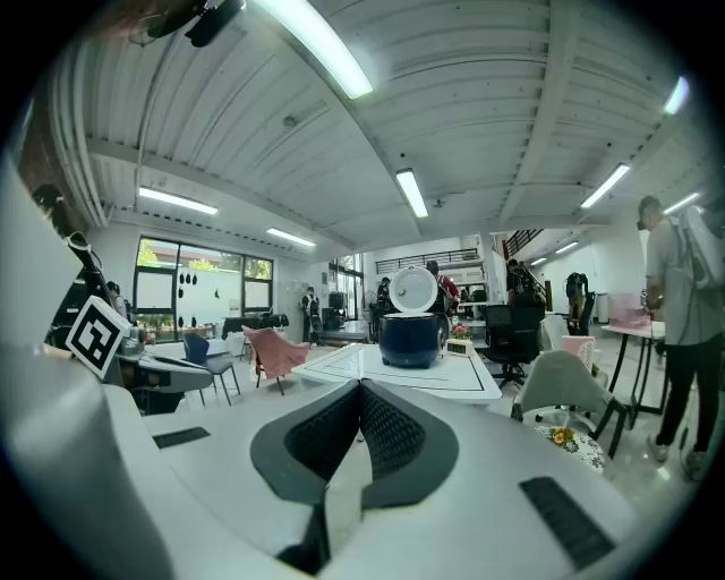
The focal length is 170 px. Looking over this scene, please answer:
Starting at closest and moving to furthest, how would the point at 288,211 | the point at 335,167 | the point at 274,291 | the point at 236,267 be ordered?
the point at 335,167, the point at 288,211, the point at 236,267, the point at 274,291

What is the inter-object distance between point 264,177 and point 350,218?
6.019 ft

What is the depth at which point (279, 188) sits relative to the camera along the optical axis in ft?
7.310

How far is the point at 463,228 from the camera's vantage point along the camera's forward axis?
3.569 m

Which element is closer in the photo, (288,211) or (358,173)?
(358,173)

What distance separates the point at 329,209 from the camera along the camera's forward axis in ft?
9.764

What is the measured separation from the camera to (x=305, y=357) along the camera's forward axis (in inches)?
84.92

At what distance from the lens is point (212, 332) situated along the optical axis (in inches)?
128.08

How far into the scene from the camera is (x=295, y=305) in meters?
4.705

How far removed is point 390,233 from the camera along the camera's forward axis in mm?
4212

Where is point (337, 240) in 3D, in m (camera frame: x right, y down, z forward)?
(-0.663, -1.388, 4.178)

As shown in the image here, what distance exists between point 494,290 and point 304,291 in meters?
5.001

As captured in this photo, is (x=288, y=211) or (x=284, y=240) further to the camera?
(x=284, y=240)

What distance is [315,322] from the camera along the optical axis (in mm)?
4781

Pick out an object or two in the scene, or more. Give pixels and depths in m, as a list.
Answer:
- cooker (411, 337): 0.657 m

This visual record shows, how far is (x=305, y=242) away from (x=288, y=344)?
253.1 cm

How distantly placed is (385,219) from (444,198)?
1257mm

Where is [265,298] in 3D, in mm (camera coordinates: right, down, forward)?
(-2863, 88, 4615)
